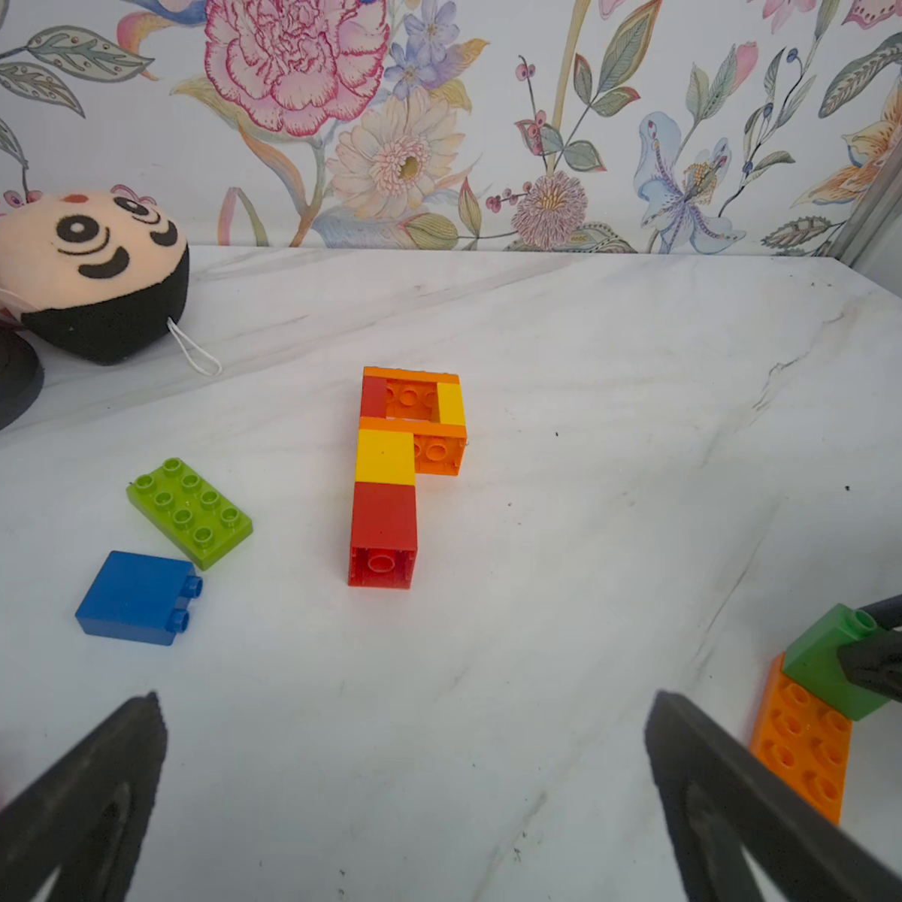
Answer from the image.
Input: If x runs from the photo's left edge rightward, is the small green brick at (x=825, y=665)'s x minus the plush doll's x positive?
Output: Yes
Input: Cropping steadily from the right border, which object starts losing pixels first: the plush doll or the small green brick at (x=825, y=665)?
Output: The small green brick
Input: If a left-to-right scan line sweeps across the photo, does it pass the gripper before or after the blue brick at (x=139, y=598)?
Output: After
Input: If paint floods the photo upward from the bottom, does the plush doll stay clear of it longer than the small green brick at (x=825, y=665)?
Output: Yes
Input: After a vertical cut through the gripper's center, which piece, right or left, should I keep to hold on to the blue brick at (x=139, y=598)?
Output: Left
